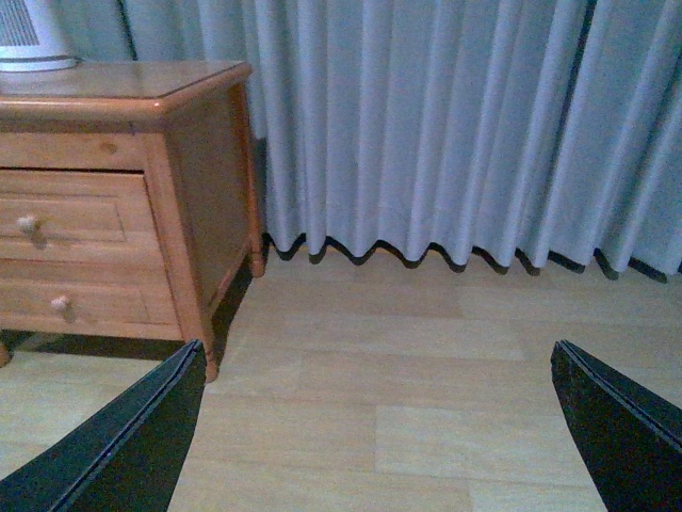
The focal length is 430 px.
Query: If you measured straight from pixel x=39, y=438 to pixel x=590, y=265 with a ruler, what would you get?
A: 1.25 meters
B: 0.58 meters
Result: A
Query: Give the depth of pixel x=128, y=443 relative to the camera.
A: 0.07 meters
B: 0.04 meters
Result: A
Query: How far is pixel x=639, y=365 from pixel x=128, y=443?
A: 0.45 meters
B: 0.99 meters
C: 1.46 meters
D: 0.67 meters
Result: B
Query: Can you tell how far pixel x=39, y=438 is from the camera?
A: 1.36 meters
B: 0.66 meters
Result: B
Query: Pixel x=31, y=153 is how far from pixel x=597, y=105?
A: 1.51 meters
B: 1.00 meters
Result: B
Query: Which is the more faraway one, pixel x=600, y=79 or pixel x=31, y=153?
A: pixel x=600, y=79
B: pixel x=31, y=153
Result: A
